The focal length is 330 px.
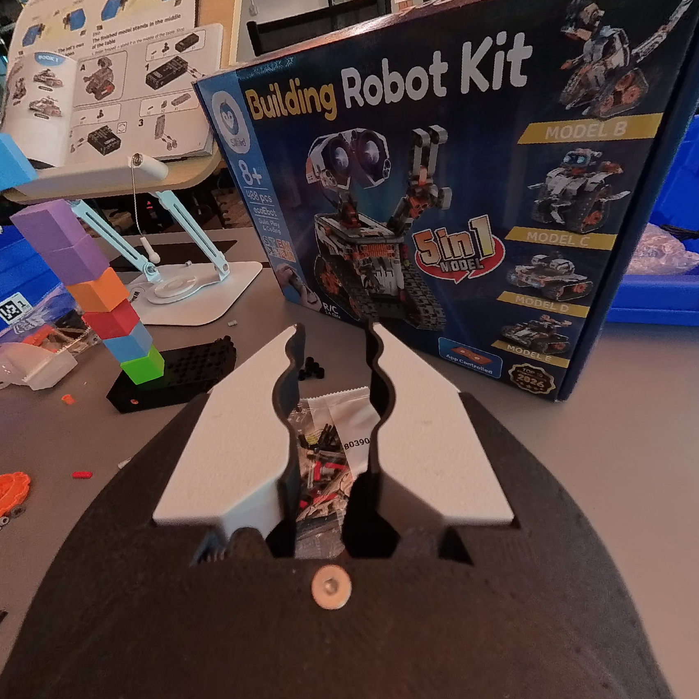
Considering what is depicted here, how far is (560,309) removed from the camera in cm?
20.0

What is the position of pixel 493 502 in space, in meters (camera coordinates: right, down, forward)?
(0.029, 0.030, 0.066)

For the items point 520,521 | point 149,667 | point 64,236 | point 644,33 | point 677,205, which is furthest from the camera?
point 677,205

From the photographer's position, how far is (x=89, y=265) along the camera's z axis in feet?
0.770

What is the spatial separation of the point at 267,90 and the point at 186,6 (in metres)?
0.208

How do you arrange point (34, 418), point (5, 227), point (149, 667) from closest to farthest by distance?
point (149, 667) → point (34, 418) → point (5, 227)

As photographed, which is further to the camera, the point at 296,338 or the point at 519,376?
the point at 519,376

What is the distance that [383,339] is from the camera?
0.119m

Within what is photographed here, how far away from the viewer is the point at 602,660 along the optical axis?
0.151 ft

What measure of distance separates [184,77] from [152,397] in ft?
1.006

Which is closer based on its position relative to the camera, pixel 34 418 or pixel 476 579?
pixel 476 579

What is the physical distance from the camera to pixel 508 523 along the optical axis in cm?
6.3

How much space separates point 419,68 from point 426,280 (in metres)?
0.122

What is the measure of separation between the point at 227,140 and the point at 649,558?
410 mm

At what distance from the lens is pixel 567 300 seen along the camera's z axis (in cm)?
19.5

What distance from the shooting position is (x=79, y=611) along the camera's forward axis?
0.154ft

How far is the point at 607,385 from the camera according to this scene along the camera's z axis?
0.842 feet

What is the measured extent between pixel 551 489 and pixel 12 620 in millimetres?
297

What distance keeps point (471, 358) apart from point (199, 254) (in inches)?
20.58

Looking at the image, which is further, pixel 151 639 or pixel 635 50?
pixel 635 50

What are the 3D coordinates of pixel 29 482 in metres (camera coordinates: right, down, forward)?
(-0.260, 0.109, 0.255)

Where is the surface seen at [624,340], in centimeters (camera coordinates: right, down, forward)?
(23.1, -0.7, 29.0)

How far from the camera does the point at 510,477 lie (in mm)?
71
